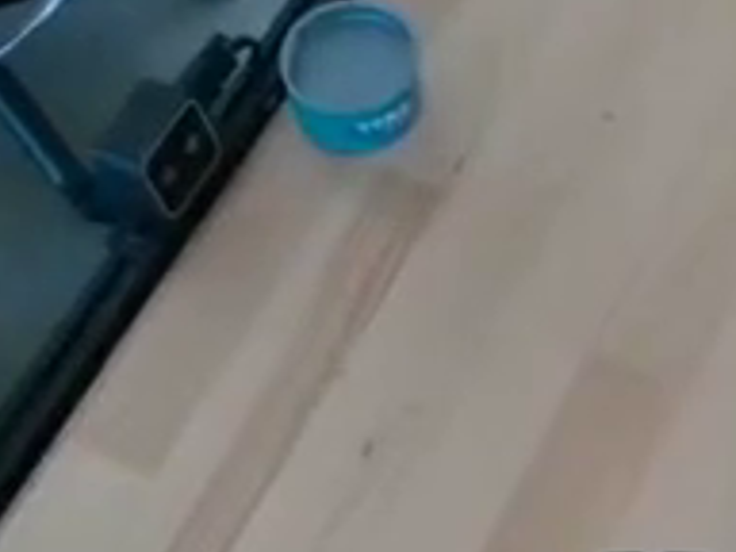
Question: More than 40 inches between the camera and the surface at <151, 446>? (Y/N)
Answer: N

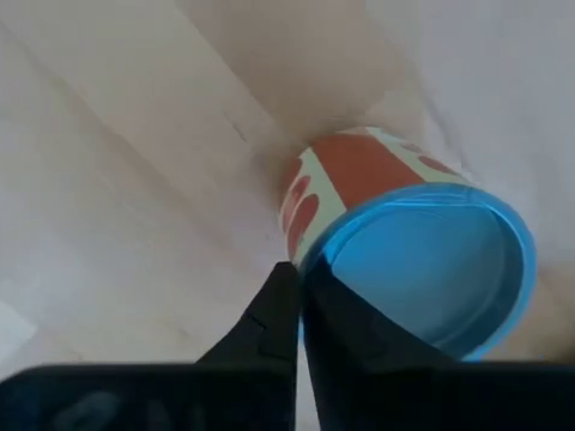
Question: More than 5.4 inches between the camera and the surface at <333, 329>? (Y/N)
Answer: N

